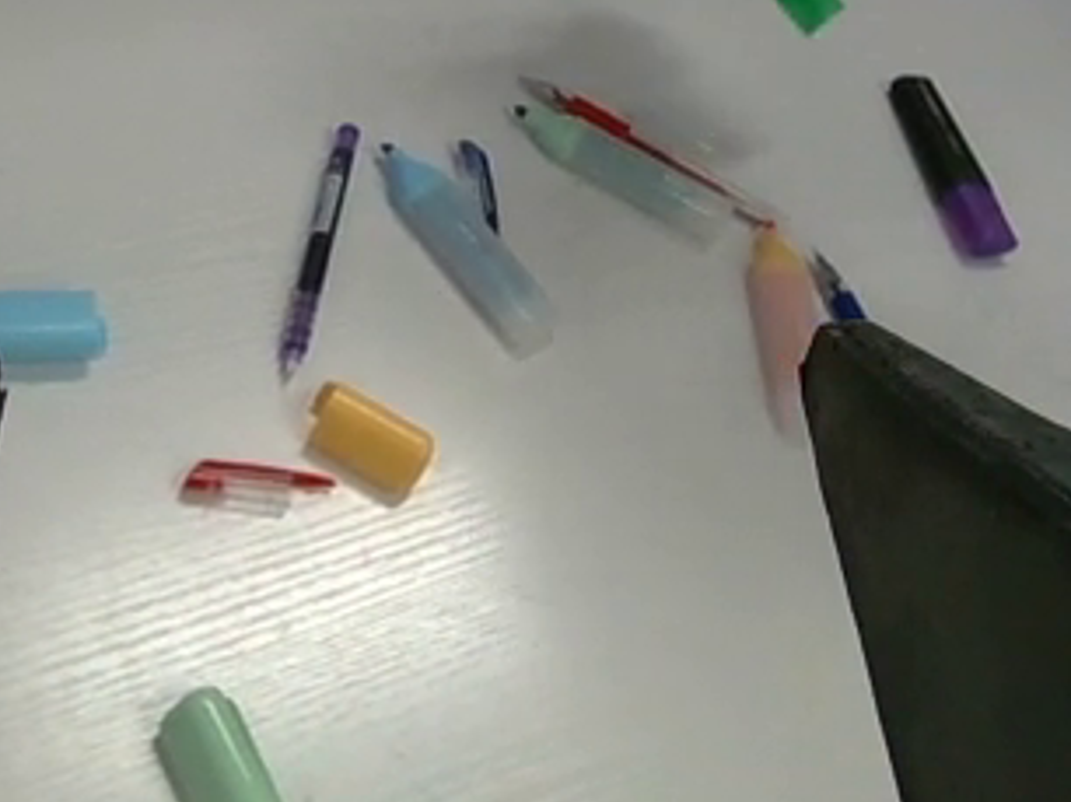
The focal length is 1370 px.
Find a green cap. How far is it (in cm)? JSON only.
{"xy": [204, 740], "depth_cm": 39.0}
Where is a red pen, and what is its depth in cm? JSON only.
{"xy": [547, 92], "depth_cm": 60.9}
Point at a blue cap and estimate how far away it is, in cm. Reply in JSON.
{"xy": [40, 327], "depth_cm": 45.2}
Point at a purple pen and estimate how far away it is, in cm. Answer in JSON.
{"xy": [957, 187], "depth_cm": 63.6}
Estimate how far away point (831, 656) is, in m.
0.48
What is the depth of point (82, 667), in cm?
40.7
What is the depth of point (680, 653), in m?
0.47
